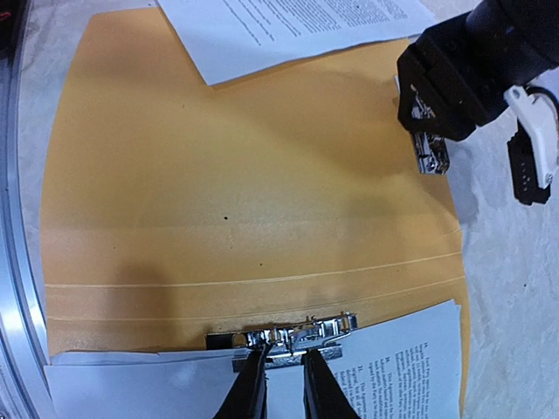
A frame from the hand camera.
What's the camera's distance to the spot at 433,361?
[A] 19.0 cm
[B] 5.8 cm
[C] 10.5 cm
A
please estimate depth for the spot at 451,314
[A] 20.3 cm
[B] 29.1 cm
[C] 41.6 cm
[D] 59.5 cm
A
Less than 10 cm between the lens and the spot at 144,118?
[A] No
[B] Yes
A
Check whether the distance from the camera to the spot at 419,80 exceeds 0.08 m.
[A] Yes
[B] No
A
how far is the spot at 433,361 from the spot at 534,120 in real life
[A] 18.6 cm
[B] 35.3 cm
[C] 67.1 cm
A
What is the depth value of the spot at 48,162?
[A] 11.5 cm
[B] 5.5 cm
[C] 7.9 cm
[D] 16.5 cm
D
